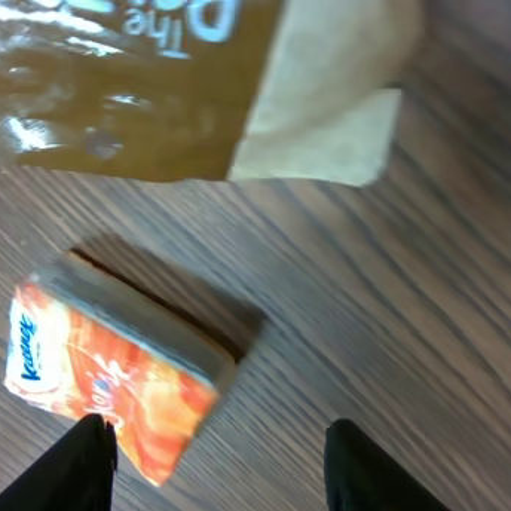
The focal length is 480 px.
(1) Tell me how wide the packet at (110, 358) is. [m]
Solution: 0.05
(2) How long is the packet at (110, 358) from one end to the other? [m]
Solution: 0.07
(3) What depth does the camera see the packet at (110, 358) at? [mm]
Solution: 147
